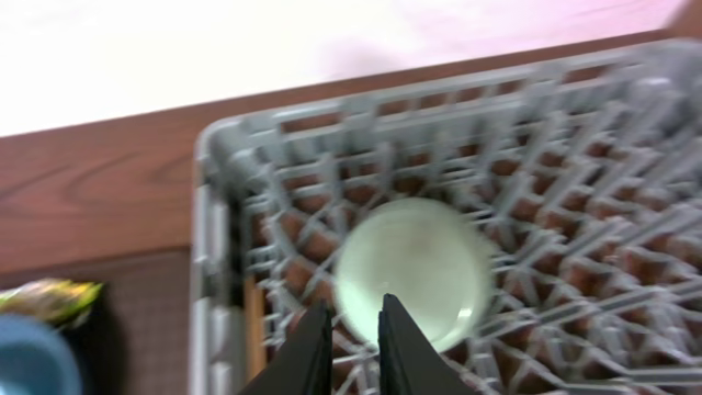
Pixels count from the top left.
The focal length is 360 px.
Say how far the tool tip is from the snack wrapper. about 39.7cm
